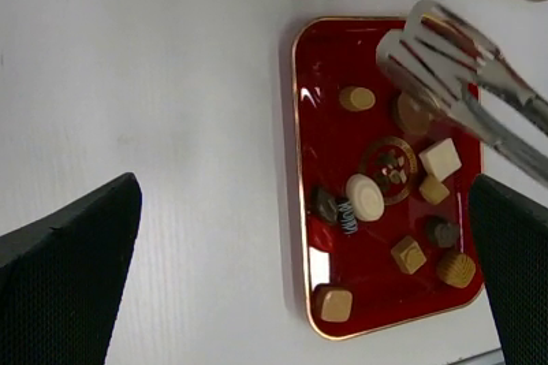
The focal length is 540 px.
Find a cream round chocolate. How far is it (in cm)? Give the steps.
Position in the image: (364, 193)
Edge pixels: (355, 176), (375, 219)
Size in pixels = sqrt((375 - 355)^2 + (219 - 176)^2) = 47 px
Actual size ≈ 3.7 cm
Depth = focal length * actual size / size in pixels = 540 * 3.7 / 47 = 42.5 cm
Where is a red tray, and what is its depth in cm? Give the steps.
Position in the image: (339, 142)
Edge pixels: (381, 18), (398, 323)
Size in pixels = sqrt((398 - 381)^2 + (323 - 18)^2) = 305 px
Actual size ≈ 24.0 cm
Depth = focal length * actual size / size in pixels = 540 * 24.0 / 305 = 42.5 cm
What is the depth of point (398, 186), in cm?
43.5
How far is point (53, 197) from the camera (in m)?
0.333
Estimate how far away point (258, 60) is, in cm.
38.7
